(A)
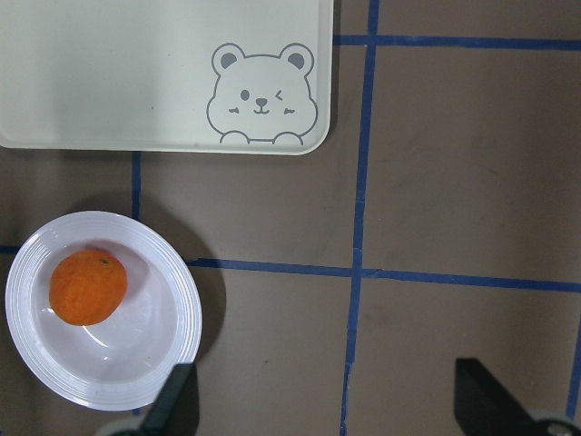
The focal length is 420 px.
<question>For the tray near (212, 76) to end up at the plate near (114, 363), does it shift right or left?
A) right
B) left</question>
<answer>B</answer>
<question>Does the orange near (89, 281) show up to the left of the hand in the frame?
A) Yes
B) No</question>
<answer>A</answer>
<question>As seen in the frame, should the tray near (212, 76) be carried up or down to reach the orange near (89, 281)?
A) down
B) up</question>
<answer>A</answer>
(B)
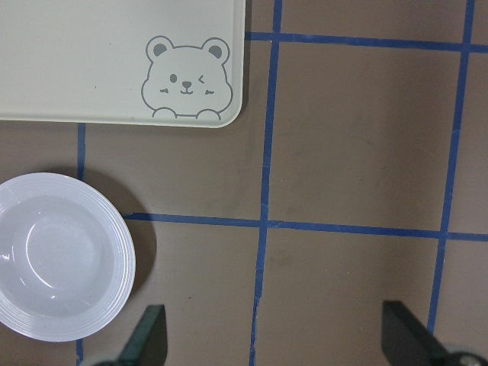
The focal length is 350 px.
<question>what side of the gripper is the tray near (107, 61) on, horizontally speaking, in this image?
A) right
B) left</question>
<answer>B</answer>
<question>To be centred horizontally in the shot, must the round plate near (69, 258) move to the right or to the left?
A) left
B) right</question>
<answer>B</answer>
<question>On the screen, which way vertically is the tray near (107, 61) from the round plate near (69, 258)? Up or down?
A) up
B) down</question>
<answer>A</answer>
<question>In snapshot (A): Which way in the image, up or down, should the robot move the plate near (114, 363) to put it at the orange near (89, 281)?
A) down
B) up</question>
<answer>B</answer>
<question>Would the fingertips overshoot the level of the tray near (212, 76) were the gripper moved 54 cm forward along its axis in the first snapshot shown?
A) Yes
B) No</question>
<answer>A</answer>
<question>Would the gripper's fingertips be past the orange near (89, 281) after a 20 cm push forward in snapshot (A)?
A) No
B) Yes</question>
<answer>A</answer>
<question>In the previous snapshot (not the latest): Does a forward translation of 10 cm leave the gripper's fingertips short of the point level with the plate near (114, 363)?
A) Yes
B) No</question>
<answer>A</answer>
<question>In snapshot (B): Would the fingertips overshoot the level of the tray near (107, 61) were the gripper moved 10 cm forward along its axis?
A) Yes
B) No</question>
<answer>B</answer>
